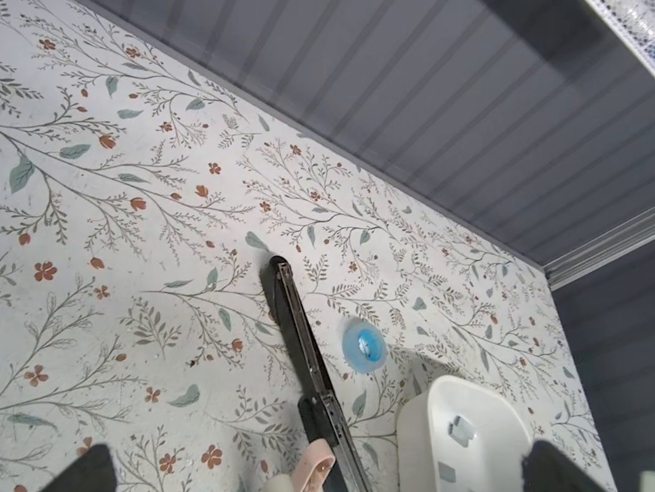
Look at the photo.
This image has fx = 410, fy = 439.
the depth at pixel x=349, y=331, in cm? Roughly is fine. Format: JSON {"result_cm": 48}
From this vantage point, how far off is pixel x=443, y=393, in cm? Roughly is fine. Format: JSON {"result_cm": 48}
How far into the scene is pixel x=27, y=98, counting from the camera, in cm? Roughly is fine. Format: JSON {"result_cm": 40}
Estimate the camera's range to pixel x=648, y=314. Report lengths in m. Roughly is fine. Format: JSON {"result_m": 0.77}
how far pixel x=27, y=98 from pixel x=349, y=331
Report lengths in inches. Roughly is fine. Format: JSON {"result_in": 16}
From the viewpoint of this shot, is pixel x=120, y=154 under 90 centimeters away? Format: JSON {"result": true}
